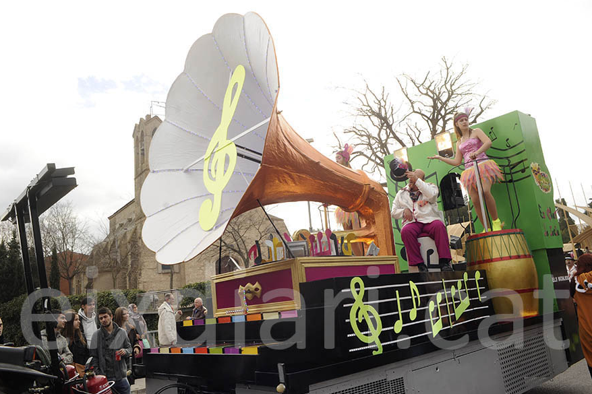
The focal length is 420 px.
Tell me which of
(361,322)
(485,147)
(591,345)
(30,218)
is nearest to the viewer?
(361,322)

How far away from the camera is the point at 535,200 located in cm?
585

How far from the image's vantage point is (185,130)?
4.88 m

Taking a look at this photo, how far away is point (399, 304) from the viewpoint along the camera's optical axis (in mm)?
3430

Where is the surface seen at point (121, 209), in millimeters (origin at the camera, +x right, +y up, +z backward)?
(-16624, -1158, -40376)

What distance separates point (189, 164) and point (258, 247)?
1268 mm

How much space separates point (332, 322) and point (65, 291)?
1467 inches

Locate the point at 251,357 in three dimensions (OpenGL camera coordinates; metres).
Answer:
(-0.29, -1.06, -2.78)

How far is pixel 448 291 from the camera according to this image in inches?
161

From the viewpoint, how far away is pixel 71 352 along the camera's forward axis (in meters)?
6.22

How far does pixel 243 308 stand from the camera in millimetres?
4008

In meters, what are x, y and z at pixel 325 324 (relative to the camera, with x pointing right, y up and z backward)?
(0.20, -0.86, -2.84)

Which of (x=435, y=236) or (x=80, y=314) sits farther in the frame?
(x=80, y=314)

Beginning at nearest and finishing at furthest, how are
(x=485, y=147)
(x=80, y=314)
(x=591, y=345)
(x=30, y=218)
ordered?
(x=30, y=218), (x=591, y=345), (x=485, y=147), (x=80, y=314)

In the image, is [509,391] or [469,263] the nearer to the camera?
[509,391]

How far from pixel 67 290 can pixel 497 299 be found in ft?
123

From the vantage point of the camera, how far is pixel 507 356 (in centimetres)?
445

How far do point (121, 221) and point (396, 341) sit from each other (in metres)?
40.1

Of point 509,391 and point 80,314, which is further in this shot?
point 80,314

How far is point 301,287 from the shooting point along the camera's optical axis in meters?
2.96

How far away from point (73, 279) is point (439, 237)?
37735 mm

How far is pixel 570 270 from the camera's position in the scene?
10.2 metres

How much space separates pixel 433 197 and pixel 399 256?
257cm
